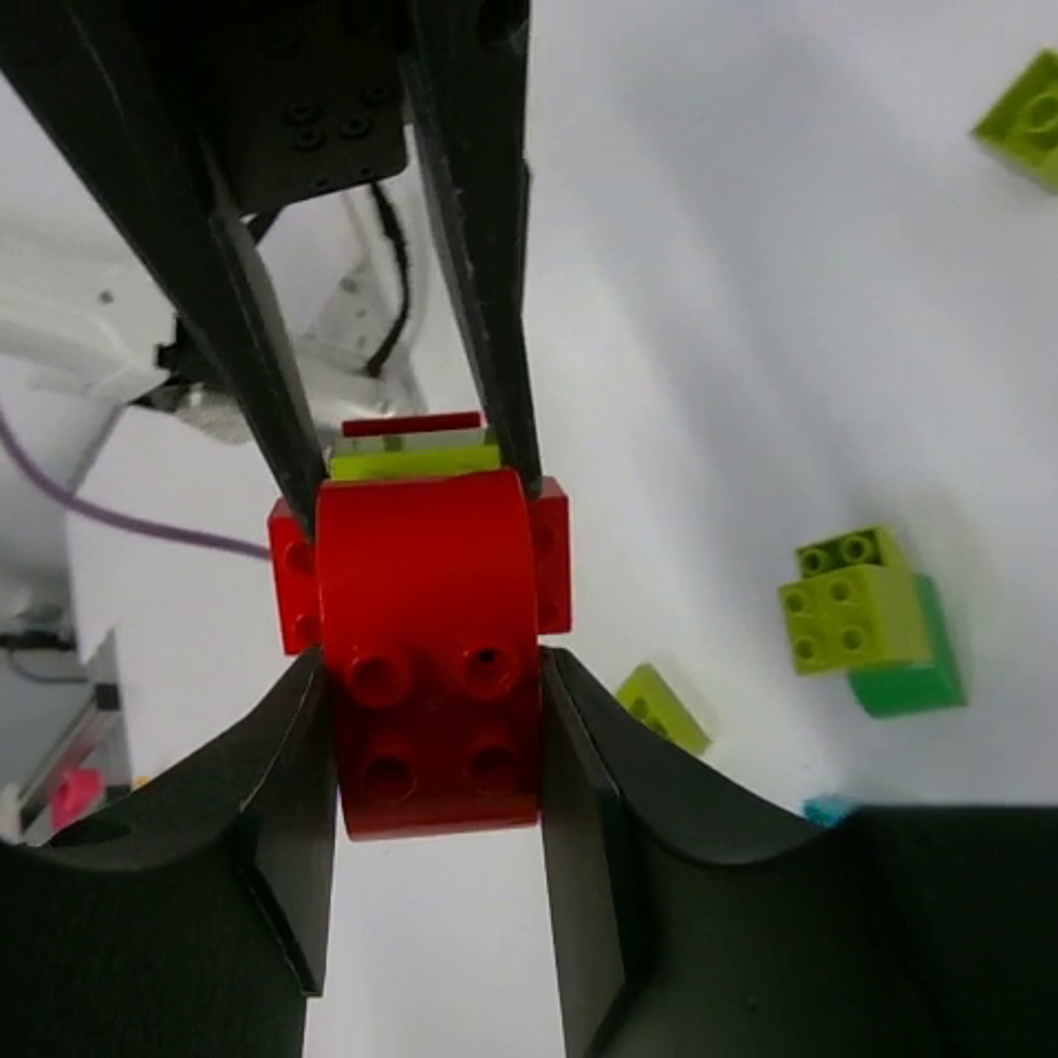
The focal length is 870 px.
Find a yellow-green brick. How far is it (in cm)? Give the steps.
Pixel: (444, 452)
Edge pixels: (332, 461), (497, 449)
Size in pixels = sqrt((497 - 332)^2 + (461 - 449)^2) = 165 px
Physical size: about 3.0 cm
Depth = focal length * physical size / size in pixels = 870 * 3.0 / 165 = 15.8 cm
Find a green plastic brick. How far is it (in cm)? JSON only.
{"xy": [1054, 120], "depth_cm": 28.6}
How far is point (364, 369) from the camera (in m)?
0.575
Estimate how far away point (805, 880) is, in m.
0.043
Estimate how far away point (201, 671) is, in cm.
75.3
